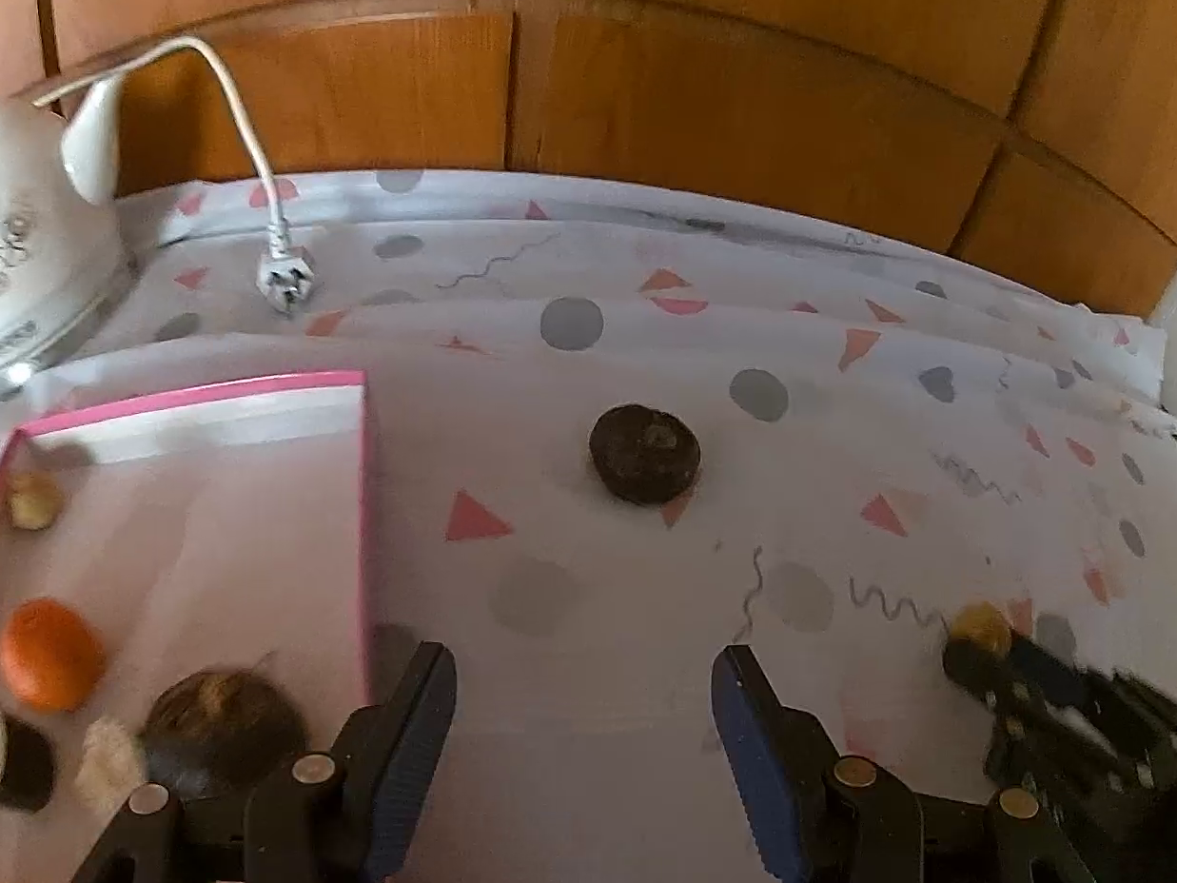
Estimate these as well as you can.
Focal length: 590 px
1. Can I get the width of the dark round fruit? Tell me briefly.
The estimated width of the dark round fruit is 4.5 centimeters.
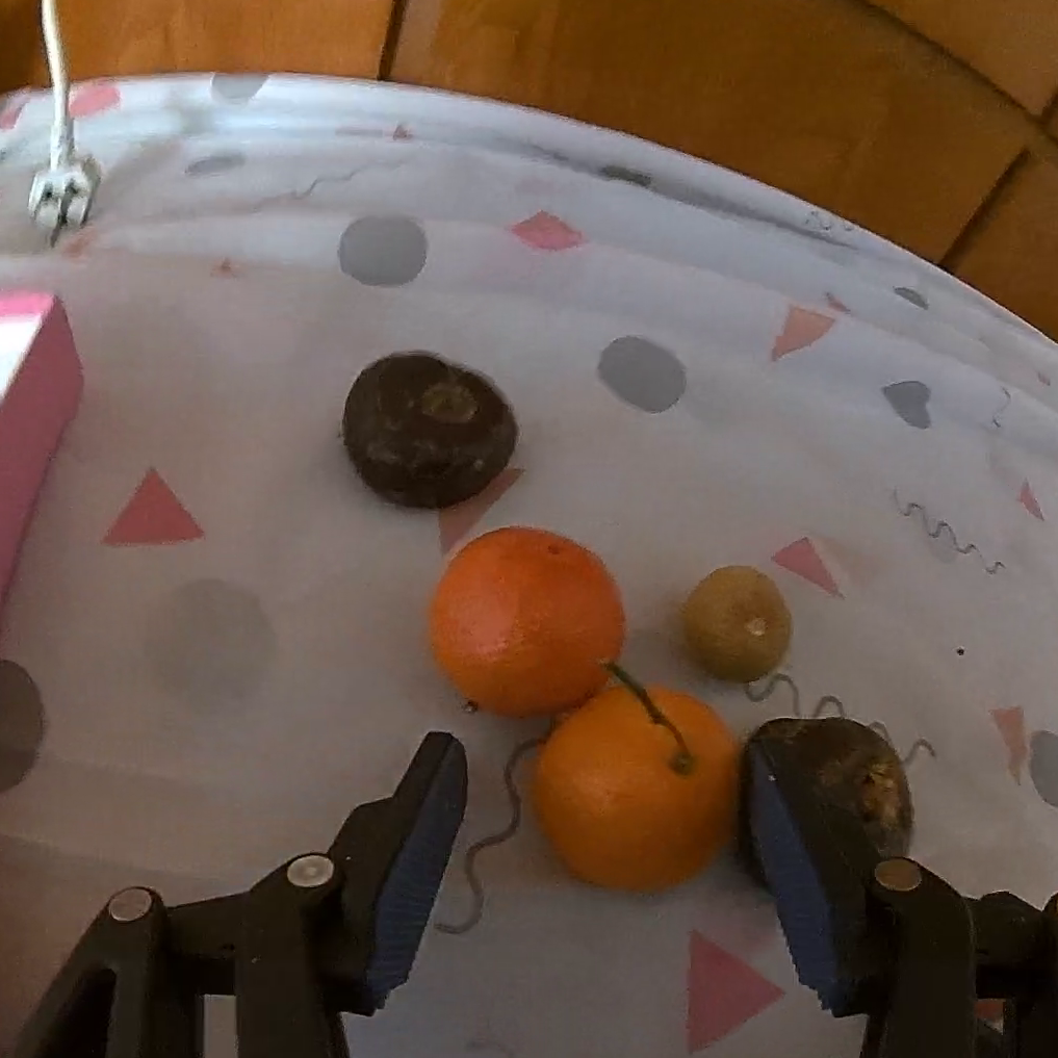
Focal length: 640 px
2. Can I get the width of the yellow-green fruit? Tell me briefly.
The estimated width of the yellow-green fruit is 2.8 centimeters.
